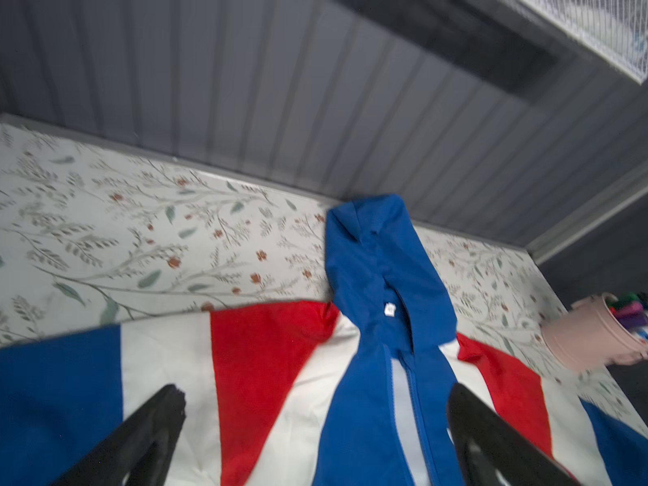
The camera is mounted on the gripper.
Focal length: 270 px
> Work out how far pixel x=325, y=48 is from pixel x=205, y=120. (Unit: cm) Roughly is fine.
~22 centimetres.
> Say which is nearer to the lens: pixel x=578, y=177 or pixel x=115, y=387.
Pixel x=115, y=387.
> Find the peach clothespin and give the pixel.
Can't see any peach clothespin.
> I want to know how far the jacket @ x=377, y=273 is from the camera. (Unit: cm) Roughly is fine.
~43 centimetres.
